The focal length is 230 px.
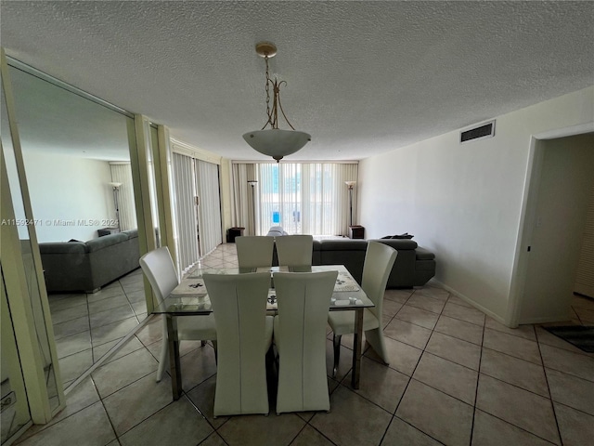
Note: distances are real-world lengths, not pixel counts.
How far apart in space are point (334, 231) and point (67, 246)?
5828 mm

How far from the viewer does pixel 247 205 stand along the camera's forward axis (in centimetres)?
664

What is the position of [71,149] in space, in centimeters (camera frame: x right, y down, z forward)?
(-204, -67, 209)

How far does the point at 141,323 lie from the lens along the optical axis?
257cm

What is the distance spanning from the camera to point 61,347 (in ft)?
6.07

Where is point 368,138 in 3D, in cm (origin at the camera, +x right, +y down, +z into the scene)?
(114, -135, 370)

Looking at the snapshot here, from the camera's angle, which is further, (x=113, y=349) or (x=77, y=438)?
(x=113, y=349)

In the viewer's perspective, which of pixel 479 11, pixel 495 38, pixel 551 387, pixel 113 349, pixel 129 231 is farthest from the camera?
pixel 129 231

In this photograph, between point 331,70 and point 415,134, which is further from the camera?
point 415,134

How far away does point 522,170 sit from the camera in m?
2.27

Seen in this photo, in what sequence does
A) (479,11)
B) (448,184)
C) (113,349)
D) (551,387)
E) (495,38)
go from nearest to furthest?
(479,11)
(495,38)
(551,387)
(113,349)
(448,184)

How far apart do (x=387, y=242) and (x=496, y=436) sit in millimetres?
2029

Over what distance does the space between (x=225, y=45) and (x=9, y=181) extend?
143 centimetres

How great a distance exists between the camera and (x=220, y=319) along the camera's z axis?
1.36 m

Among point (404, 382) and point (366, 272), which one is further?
point (366, 272)

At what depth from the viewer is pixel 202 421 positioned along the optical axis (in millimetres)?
1475

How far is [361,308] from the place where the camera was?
5.22 feet

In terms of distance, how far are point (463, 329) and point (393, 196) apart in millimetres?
2974

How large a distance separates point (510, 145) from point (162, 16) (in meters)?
3.14

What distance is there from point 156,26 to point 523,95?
8.91ft

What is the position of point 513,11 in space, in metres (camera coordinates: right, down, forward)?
(0.95, -0.92, 1.01)

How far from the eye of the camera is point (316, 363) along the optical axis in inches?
59.1

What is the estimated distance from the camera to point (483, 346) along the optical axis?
7.09 feet
